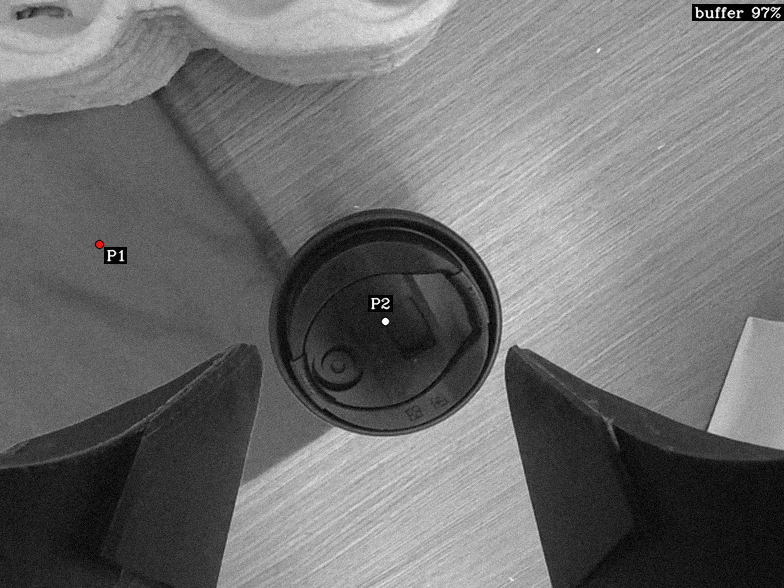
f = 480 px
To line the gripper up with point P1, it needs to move 14.0 cm to the left.
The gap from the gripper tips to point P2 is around 2.1 cm.
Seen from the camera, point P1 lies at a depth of 23.2 cm.
